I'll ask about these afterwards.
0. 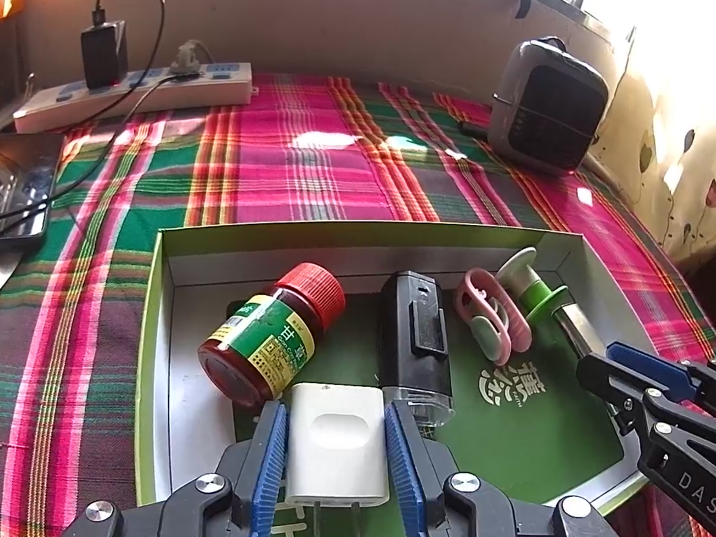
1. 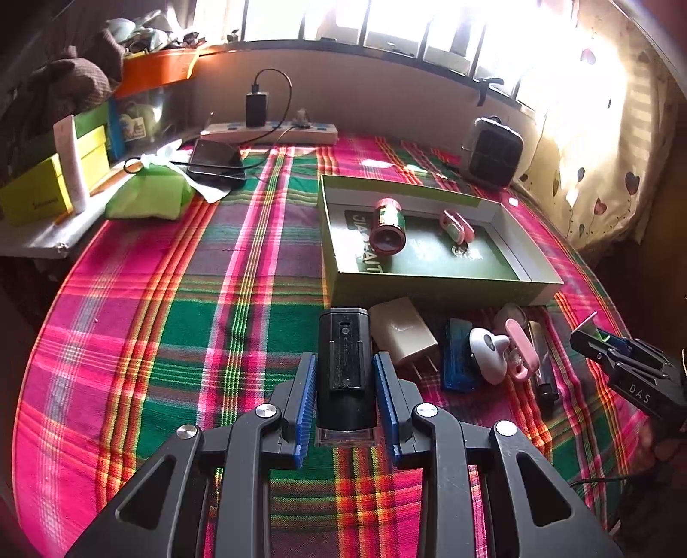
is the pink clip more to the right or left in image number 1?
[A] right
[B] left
[A] right
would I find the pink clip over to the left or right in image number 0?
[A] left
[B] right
[B] right
